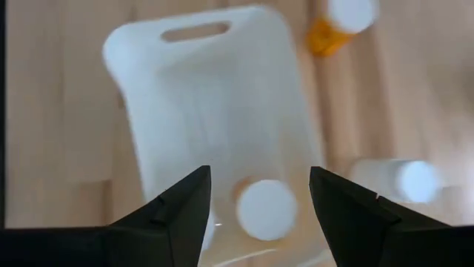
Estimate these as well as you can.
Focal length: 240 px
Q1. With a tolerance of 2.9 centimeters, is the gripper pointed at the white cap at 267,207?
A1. No

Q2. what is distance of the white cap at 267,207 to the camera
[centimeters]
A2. 17.2 centimeters

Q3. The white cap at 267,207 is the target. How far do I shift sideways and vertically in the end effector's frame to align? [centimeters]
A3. Right: 0.9 centimeters, down: 5.4 centimeters

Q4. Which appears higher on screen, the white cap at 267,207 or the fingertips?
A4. The fingertips

